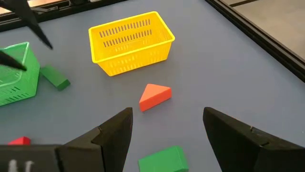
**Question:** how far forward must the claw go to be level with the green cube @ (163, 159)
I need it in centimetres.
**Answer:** 6.1

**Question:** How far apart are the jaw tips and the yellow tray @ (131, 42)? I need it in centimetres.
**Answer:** 28.6

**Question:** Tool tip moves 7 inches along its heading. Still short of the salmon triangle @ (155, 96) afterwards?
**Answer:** no

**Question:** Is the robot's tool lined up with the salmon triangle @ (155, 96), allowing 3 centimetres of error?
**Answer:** no

